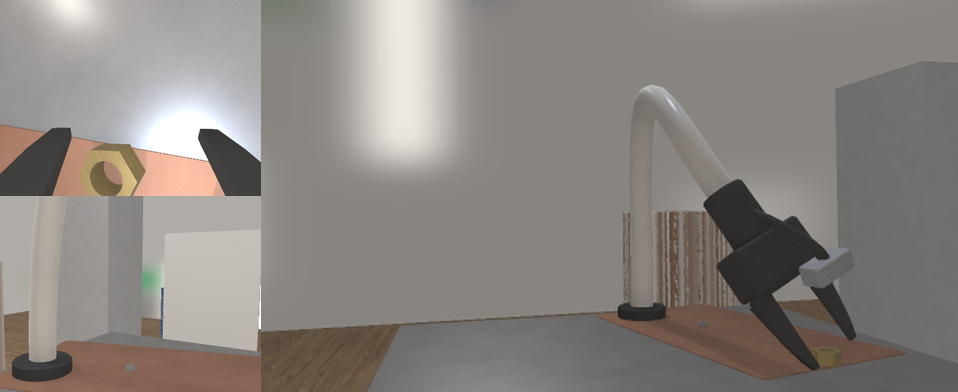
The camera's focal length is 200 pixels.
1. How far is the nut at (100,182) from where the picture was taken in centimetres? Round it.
The nut at (100,182) has a depth from the camera of 12 cm.
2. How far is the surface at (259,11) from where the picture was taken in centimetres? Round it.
The surface at (259,11) has a depth from the camera of 10 cm.
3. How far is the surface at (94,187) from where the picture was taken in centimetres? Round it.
The surface at (94,187) has a depth from the camera of 12 cm.
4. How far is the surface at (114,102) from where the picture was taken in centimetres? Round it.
The surface at (114,102) has a depth from the camera of 13 cm.
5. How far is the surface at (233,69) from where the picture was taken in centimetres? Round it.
The surface at (233,69) has a depth from the camera of 11 cm.
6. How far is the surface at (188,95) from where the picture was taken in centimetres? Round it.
The surface at (188,95) has a depth from the camera of 11 cm.
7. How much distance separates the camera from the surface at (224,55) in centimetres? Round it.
Measured from the camera, the surface at (224,55) is 11 cm away.
